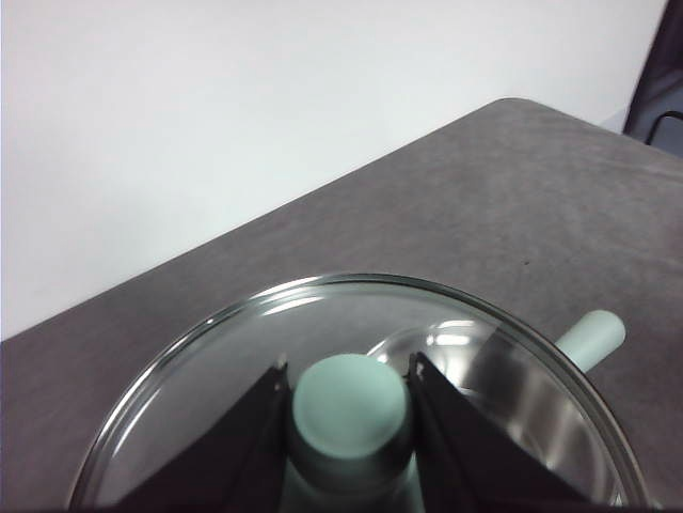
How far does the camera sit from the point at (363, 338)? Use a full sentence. The z-distance from the camera to the point at (363, 338) is 19.2 cm.
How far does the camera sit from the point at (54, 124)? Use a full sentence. The z-distance from the camera to the point at (54, 124) is 43.0 cm.
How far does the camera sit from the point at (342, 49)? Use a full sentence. The z-distance from the camera to the point at (342, 49) is 59.7 cm.
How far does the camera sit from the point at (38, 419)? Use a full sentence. The z-distance from the camera to the point at (38, 419) is 44.1 cm.
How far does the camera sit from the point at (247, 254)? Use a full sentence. The z-distance from the camera to the point at (247, 254) is 59.2 cm.
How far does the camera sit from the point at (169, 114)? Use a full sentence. The z-distance from the camera to the point at (169, 114) is 49.5 cm.
